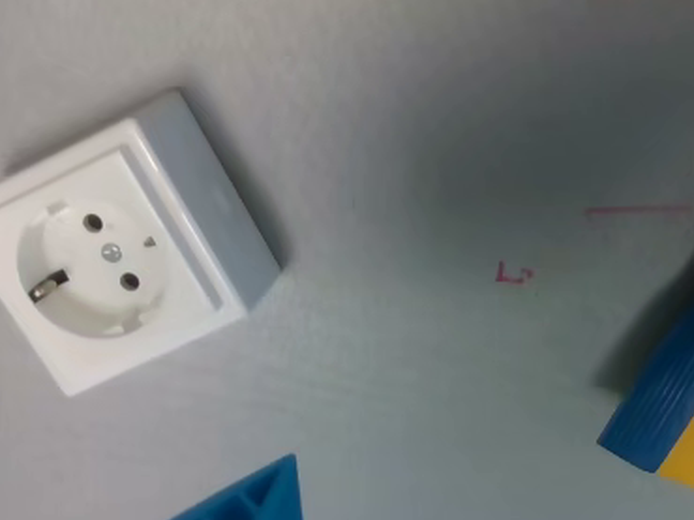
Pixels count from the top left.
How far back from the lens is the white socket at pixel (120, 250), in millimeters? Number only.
339

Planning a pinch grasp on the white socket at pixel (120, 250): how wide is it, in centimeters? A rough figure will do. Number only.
7

